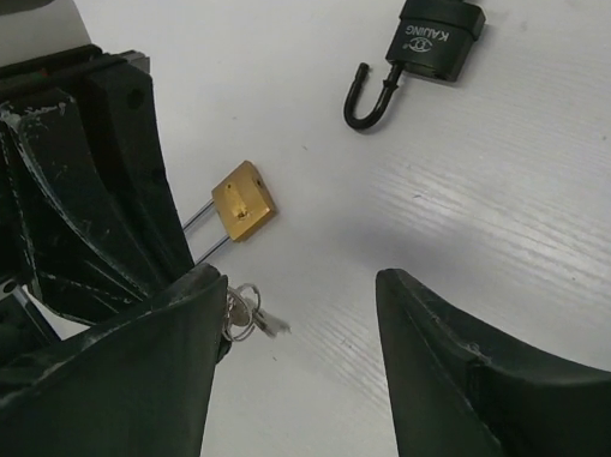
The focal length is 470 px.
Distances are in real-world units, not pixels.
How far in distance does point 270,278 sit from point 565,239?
21.3cm

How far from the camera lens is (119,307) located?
0.194 metres

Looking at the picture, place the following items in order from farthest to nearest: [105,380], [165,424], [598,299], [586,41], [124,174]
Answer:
[586,41], [598,299], [124,174], [165,424], [105,380]

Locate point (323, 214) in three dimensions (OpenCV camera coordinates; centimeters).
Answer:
(1.4, -1.1, 36.6)

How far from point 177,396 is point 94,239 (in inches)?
3.45

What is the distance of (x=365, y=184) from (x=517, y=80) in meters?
0.123

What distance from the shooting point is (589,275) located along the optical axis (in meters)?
0.264

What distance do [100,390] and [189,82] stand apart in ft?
1.532

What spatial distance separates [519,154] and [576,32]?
8.4 cm

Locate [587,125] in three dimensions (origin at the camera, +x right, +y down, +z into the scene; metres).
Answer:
(0.169, -0.062, 0.277)

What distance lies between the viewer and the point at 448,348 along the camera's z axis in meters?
0.082

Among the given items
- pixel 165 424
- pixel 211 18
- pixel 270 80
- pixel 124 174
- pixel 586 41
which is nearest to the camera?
pixel 165 424

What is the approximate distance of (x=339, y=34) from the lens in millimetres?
389

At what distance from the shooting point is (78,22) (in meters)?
0.165

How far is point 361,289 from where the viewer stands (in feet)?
1.106

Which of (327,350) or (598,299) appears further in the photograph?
(327,350)

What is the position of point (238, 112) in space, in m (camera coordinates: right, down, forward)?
(-0.063, -0.109, 0.436)

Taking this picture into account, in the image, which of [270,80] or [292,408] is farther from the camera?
[270,80]

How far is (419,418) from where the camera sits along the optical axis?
0.325 ft

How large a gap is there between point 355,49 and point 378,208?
13.6 cm

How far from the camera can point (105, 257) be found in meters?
0.168

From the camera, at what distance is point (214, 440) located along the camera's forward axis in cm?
38.3

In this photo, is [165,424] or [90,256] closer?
[165,424]
